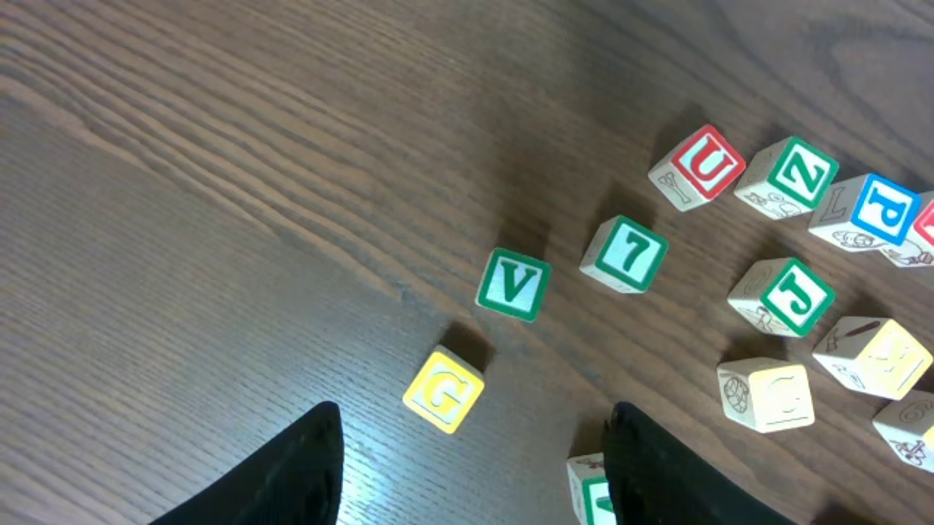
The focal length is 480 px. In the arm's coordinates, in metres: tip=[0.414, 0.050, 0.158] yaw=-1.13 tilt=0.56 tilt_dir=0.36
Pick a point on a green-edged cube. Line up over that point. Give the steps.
Green-edged cube: pixel (628, 250)
Going straight down, the gripper lands at: (453, 360)
Offset right in the image ≈ 0.086 m
Offset up in the image ≈ 0.055 m
Image right, in the arm's axes = (cos(yaw), sin(yaw)) = (cos(-1.13), sin(-1.13)) = (0.427, -0.904)
Image up, in the arm's axes = (-sin(yaw), cos(yaw)) = (0.904, 0.427)
Move = offset right × image right + offset up × image up = 0.086 × (0.427, -0.904) + 0.055 × (0.904, 0.427) = (0.086, -0.054) m
Goal = tip + move = (0.414, 0.050) + (0.086, -0.054) = (0.500, -0.004) m
Length of the move = √(0.086² + (-0.054)²) = 0.102 m
Lined up to begin with (within 0.02 m)? 0.102 ≥ 0.02, so no
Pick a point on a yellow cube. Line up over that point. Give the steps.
Yellow cube: pixel (445, 388)
Going straight down, the gripper lands at: (453, 360)
Offset right in the image ≈ -0.003 m
Offset up in the image ≈ -0.014 m
Image right, in the arm's axes = (cos(yaw), sin(yaw)) = (cos(-1.13), sin(-1.13)) = (0.427, -0.904)
Image up, in the arm's axes = (-sin(yaw), cos(yaw)) = (0.904, 0.427)
Move = offset right × image right + offset up × image up = -0.003 × (0.427, -0.904) + (-0.014) × (0.904, 0.427) = (-0.014, -0.003) m
Goal = tip + move = (0.414, 0.050) + (-0.014, -0.003) = (0.400, 0.047) m
Length of the move = √((-0.014)² + (-0.003)²) = 0.014 m
Lined up to begin with (within 0.02 m)? 0.014 < 0.02, so yes
